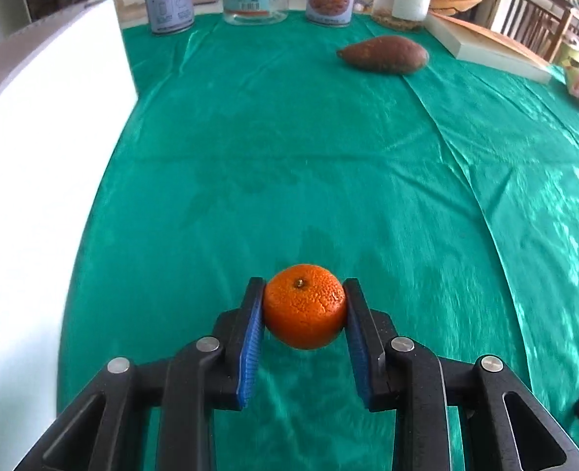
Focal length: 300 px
| point 405,80 distance from lens (centimeters) | 25.4 |
| real distance point 405,80 to point 280,230 (centimeters) | 21.1 |
| viewer distance to point 372,369 (centimeters) | 7.1 |
| point 224,18 distance from point 202,180 (centimeters) | 29.8 |
| point 224,18 z distance from camera (centimeters) | 32.5 |
| closer one (point 157,127, point 280,230) | point 280,230 |
| depth of point 285,168 (centimeters) | 18.5 |
